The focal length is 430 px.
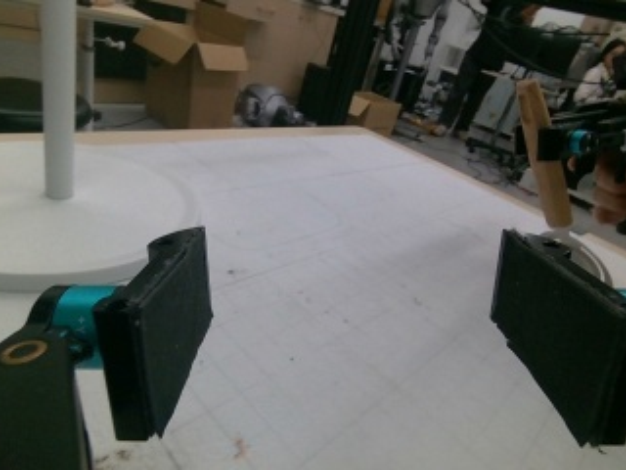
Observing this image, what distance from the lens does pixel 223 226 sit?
0.36m

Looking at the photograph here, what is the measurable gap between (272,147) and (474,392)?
1.356 feet

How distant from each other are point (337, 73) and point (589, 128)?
1.30m

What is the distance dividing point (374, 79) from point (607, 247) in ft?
10.99

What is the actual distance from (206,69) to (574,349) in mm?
2226

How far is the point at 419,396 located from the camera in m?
0.25

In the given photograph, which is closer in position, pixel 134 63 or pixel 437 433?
pixel 437 433

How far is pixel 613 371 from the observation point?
0.218 ft

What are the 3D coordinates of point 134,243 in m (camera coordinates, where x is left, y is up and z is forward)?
(0.125, -0.006, 0.294)

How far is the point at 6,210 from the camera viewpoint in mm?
291

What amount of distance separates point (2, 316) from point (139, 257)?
0.08 metres

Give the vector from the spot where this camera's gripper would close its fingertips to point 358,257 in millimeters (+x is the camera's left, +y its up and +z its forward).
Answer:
(-31, -12, 262)

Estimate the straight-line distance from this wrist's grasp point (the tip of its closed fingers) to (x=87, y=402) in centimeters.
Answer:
15.8

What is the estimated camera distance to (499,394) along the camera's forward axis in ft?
0.88

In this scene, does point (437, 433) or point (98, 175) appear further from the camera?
point (98, 175)

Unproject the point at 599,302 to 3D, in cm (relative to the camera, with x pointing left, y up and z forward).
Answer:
(-4.7, -1.1, 7.0)

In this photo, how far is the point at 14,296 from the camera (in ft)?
0.79

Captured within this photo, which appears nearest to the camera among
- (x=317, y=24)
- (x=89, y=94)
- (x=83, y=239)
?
(x=83, y=239)

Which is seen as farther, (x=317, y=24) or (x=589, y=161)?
(x=317, y=24)

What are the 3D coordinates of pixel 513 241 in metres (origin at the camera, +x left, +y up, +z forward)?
(-0.046, -0.002, 0.097)

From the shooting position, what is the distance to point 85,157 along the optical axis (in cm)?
39.0

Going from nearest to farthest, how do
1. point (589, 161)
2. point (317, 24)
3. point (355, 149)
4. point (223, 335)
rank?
point (223, 335)
point (589, 161)
point (355, 149)
point (317, 24)

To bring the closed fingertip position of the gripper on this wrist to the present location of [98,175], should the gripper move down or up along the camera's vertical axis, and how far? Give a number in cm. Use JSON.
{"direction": "up", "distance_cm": 5.9}

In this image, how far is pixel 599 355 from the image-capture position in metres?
0.07

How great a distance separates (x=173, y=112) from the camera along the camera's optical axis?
2.32 meters

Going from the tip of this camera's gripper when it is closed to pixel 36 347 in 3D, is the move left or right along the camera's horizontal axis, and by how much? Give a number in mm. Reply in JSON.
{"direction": "left", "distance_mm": 49}

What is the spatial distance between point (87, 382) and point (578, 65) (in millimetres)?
4154
